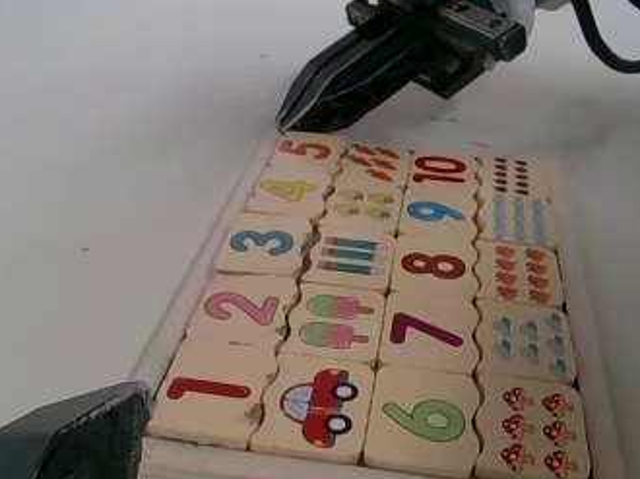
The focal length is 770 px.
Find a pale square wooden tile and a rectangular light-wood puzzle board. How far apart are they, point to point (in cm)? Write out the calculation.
Pale square wooden tile: at (334, 320), depth ≈ 23.0 cm
Rectangular light-wood puzzle board: at (373, 340), depth ≈ 22.3 cm
Difference in the image plane ≈ 1.3 cm
Depth difference = 23.0 − 22.3 = 0.7 cm
Straight-line distance = √(difference in the image plane² + depth difference²) = √(1.3² + 0.7²) = 1.5 cm
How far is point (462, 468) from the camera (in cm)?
18.8
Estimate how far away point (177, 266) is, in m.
0.255
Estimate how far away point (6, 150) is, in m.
0.316
